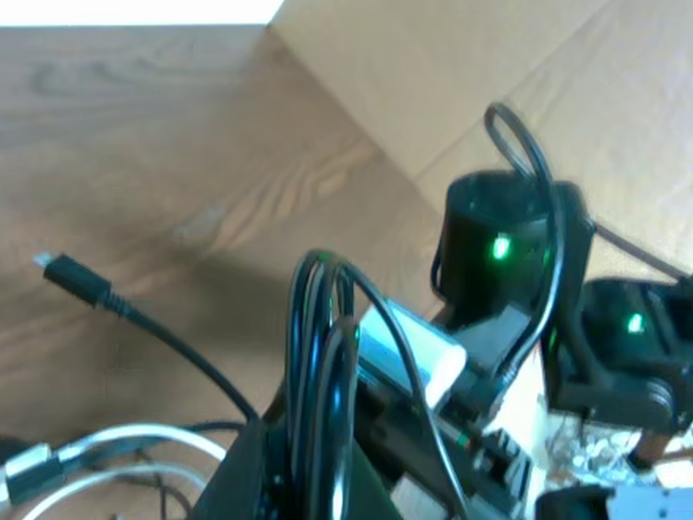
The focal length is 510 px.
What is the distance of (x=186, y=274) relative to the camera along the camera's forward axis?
0.501m

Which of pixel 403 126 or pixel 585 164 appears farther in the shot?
pixel 403 126

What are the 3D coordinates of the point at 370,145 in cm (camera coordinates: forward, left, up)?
(96.3, -4.1, 21.3)

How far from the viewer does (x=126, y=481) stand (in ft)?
1.165

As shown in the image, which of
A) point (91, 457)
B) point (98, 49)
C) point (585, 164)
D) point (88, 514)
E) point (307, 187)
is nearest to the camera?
point (88, 514)

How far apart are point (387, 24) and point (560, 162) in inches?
14.75

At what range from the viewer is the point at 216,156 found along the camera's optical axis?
0.645m

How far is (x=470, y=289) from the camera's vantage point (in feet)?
0.881

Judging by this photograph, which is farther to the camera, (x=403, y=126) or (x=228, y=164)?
(x=403, y=126)

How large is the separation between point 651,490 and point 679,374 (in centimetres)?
19.1

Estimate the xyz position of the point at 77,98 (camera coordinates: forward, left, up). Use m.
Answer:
(0.542, 0.299, 0.180)

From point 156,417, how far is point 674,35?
836 millimetres

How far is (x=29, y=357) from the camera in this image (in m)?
0.357

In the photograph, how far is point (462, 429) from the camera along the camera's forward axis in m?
0.239

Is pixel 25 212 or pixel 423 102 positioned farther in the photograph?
pixel 423 102

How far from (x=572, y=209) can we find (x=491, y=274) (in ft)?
0.166

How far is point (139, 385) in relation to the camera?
403 mm

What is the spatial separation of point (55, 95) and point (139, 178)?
0.127 metres

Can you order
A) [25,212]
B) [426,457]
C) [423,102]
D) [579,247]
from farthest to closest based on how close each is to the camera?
[423,102] → [25,212] → [579,247] → [426,457]

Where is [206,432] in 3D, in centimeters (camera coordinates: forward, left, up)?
(41.9, 11.8, -14.6)

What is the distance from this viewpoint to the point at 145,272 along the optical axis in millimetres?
471

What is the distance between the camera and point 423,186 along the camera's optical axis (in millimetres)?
975

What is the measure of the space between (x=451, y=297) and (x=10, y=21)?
574 millimetres
